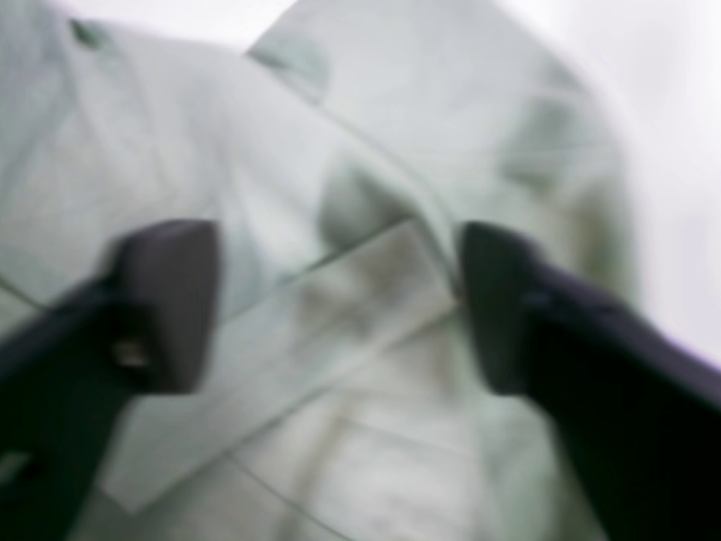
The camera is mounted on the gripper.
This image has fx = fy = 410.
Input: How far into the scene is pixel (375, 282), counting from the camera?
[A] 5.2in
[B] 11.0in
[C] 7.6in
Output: [C]
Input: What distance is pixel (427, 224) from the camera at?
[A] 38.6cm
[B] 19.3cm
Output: [B]
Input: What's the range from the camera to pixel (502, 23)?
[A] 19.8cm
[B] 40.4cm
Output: [A]
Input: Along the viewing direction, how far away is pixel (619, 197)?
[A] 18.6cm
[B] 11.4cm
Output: [A]
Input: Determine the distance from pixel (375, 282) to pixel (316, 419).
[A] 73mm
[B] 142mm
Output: [A]
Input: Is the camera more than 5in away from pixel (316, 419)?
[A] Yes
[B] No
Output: [A]
